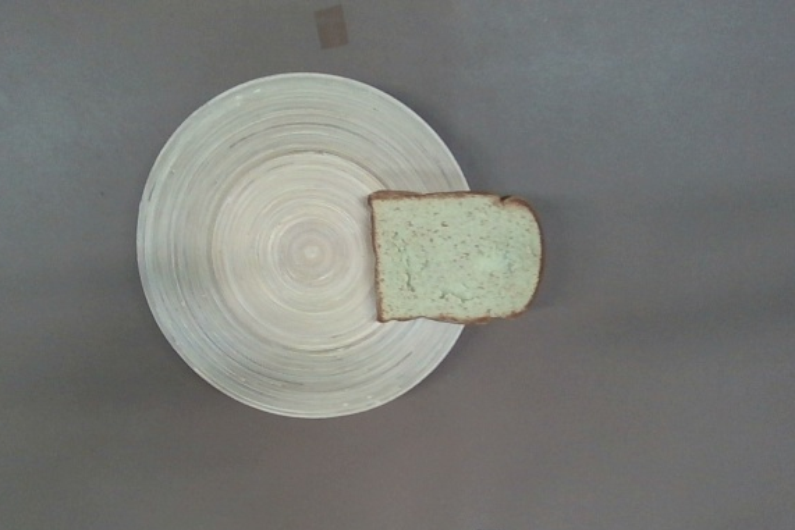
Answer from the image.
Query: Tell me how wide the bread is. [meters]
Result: 0.140 m.
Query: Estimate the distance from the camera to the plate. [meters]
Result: 0.495 m.
